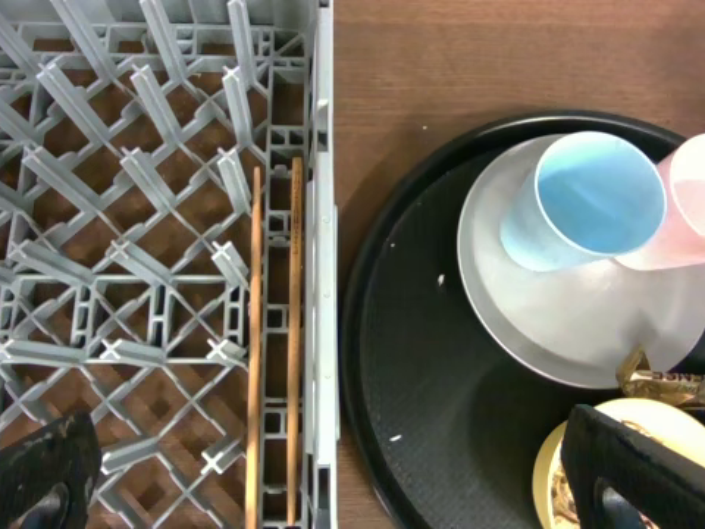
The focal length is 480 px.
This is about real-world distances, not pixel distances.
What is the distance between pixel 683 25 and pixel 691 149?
0.742 feet

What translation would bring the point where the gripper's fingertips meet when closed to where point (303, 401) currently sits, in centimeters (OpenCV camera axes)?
(-2.7, 5.4, 20.8)

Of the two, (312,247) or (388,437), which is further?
(388,437)

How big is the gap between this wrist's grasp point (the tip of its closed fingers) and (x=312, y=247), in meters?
0.19

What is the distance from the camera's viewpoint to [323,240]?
0.25 metres

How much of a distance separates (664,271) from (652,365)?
0.08 meters

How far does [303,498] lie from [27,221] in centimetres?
26.4

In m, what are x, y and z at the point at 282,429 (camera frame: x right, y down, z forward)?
(-0.045, 0.105, 0.302)

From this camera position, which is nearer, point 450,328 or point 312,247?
point 312,247

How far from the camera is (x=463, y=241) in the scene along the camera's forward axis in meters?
0.34

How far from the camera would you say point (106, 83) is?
356mm

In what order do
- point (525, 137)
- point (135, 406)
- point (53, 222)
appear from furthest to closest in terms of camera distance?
1. point (525, 137)
2. point (53, 222)
3. point (135, 406)

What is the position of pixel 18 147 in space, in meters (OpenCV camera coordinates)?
(-0.241, -0.084, 0.333)

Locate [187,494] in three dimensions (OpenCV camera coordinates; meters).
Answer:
(-0.103, 0.143, 0.292)

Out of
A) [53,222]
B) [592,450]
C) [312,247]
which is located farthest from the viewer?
[53,222]

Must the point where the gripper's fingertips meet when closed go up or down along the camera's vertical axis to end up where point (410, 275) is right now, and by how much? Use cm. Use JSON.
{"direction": "up", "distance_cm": 2.6}

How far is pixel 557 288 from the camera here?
35.4cm

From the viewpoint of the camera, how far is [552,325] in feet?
1.14

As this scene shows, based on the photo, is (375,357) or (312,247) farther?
(375,357)

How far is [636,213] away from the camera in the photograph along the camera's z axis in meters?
0.29

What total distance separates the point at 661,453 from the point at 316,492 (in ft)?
0.57

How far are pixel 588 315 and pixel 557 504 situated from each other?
0.13m

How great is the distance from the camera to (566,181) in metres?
0.31

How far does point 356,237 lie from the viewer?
354mm

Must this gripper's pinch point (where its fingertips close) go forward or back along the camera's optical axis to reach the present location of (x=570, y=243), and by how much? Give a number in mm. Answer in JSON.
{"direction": "forward", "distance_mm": 173}

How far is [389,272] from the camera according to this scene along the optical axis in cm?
34.6

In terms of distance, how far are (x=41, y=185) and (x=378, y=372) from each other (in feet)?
0.89
